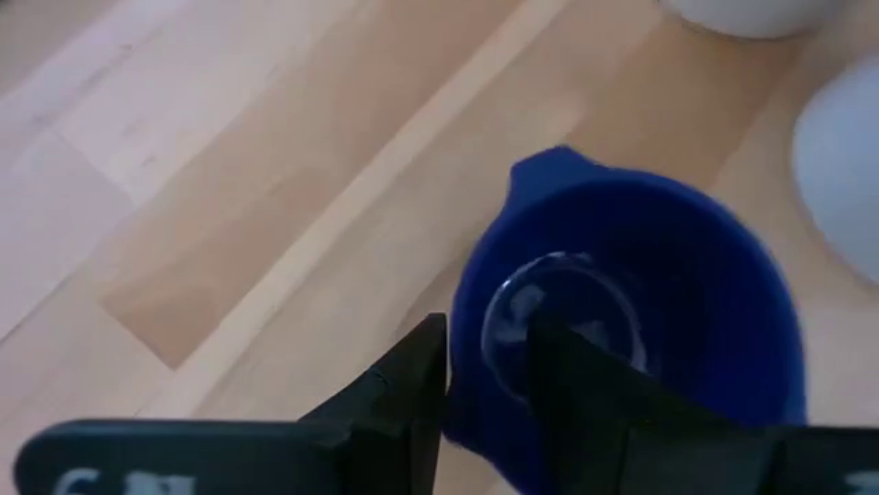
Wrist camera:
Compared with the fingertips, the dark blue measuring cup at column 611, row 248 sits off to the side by 3.6 cm right.
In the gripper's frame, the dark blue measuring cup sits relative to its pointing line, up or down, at 1.5 cm up.
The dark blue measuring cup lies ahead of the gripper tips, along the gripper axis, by 1.7 cm.
